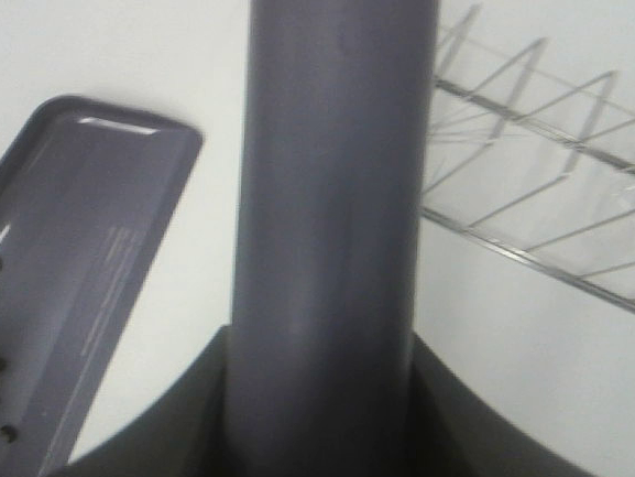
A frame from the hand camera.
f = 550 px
Is the rack at (542, 126) or pixel (185, 333) the nearer one?

pixel (185, 333)

I want to know how far pixel (486, 77) is from the camera. Report lengths in cm.

37.5 centimetres

Is pixel (170, 30) less than 70 centimetres out from the lens? Return a boolean.

true

Given 60 centimetres, is pixel (451, 136) nearer the camera than that? Return a boolean.

true

Judge whether pixel (591, 462) lies more than 20 centimetres away from the camera. Return a boolean.

true

Tell me the distance from the viewpoint to pixel (572, 68). Report lengths in cm.

38.3 centimetres

